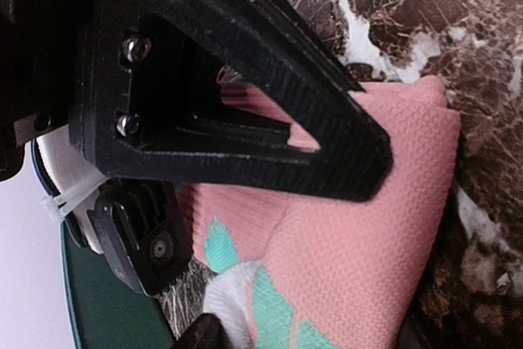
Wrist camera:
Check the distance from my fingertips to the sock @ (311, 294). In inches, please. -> I estimate 0.9 in.
